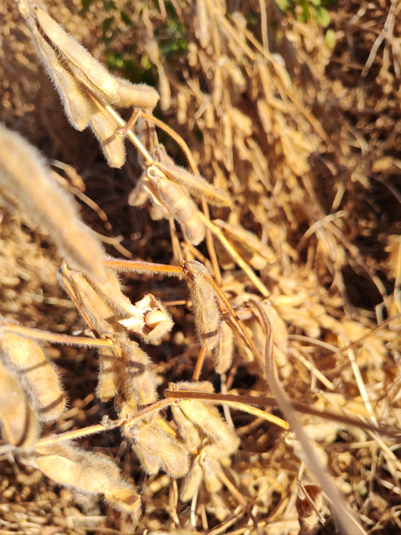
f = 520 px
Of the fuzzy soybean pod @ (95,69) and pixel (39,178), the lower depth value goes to pixel (39,178).
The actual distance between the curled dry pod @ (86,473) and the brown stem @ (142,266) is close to seven centimetres.
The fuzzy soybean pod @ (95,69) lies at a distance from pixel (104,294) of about seven centimetres.
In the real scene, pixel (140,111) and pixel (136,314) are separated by seven centimetres, point to point.
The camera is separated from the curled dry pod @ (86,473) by seventeen centimetres.
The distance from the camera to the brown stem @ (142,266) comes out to eighteen centimetres.
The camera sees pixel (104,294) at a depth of seventeen centimetres.
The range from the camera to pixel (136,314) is seventeen centimetres.
